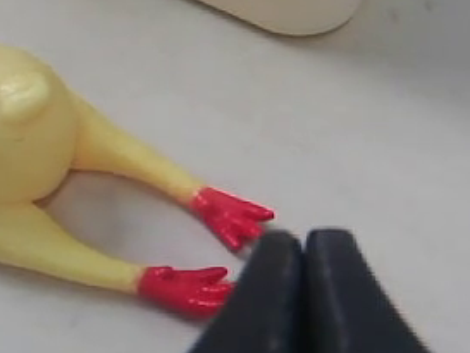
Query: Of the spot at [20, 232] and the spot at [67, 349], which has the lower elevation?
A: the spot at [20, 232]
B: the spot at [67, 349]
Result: B
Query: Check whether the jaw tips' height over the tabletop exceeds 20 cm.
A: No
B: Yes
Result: B
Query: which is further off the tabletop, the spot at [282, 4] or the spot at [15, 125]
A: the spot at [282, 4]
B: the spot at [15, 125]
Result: B
